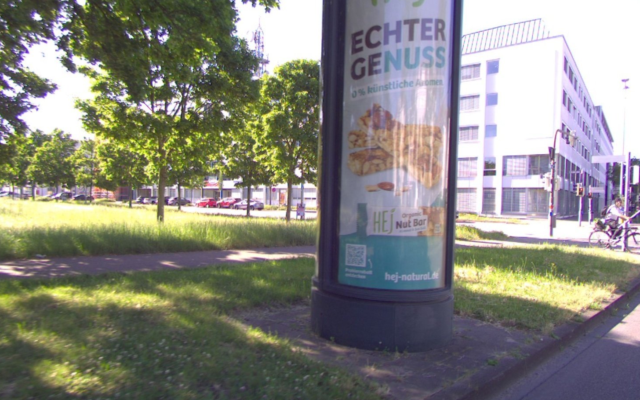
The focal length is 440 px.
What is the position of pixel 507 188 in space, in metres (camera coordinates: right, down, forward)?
(21.04, -1.23, 51.44)

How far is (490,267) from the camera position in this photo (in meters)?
8.28

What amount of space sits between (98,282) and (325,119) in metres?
3.97

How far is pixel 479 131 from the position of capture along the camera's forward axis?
183ft

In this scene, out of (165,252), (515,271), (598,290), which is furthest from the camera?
(165,252)

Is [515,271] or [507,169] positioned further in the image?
[507,169]

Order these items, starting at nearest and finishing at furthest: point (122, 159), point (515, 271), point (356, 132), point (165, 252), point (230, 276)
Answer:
point (356, 132), point (230, 276), point (515, 271), point (165, 252), point (122, 159)

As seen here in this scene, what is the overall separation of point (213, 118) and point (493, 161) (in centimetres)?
4908

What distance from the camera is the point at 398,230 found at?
4.22 metres

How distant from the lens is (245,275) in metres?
6.69

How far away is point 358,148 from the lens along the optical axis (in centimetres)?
428

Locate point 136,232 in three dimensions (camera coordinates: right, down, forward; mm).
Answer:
(-4387, 749, 10057)

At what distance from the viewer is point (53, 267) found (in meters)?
7.18

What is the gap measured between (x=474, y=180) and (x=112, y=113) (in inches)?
1842

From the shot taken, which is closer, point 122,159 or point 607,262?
point 607,262

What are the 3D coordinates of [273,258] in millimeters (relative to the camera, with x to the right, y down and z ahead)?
(-946, 1145, 8801)

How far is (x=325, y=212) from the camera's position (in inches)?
175

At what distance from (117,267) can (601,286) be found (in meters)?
8.14

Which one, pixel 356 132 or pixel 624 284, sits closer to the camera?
pixel 356 132

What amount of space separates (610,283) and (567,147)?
162ft

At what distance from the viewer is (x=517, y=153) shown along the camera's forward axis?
166 ft

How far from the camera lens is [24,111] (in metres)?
12.2

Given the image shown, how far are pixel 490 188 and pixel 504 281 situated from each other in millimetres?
48159
